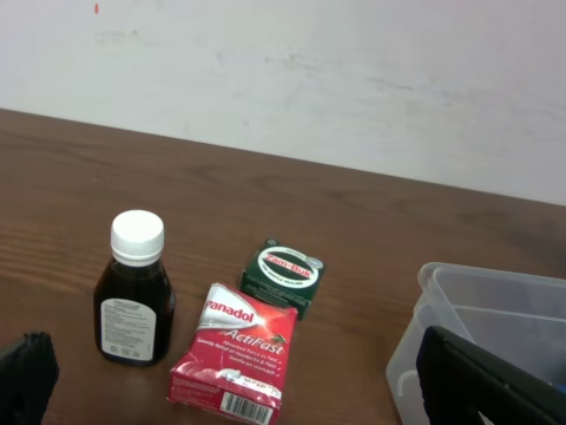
Looking down from my wrist, is the box seen at 281,276 off to my left? True or false?
False.
displacement to the red Panadol packet, fingertip origin, gripper axes
Use cm.
0 cm to the right, 12 cm down and 10 cm forward.
How far forward, along the gripper's axis, is the box seen at 281,276 from the tips of the jaws? Use cm.
20 cm.
